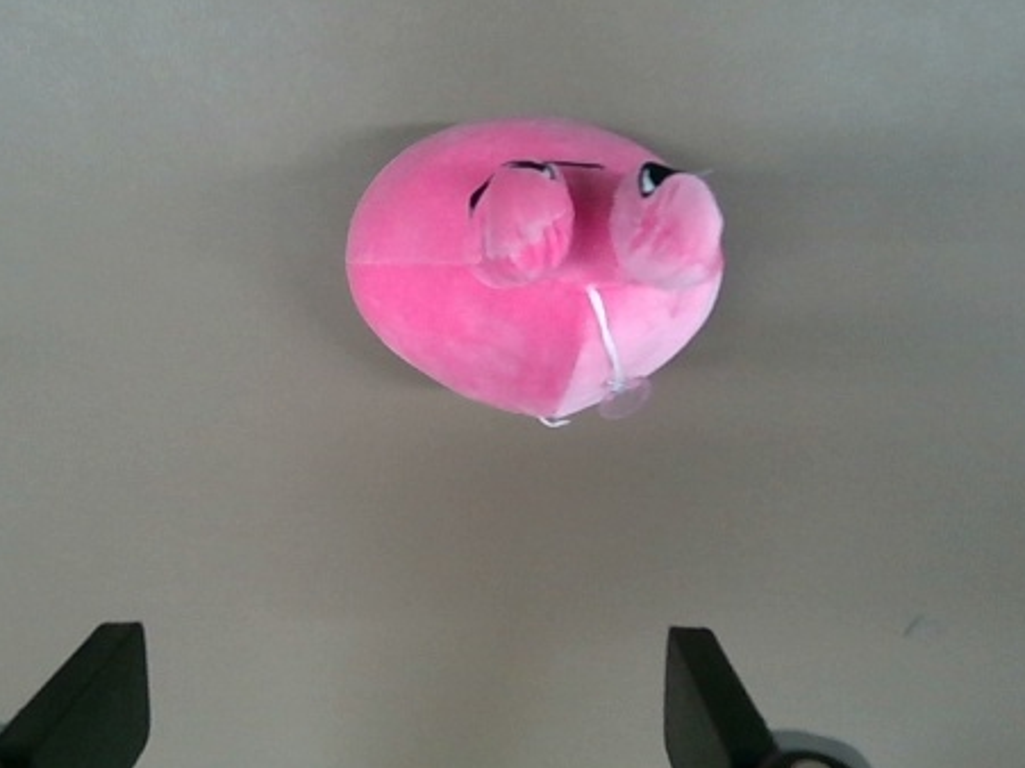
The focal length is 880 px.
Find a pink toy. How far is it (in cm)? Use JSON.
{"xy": [537, 262], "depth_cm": 33.5}
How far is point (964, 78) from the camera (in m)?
0.512
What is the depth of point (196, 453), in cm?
55.2
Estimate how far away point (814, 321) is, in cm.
54.9
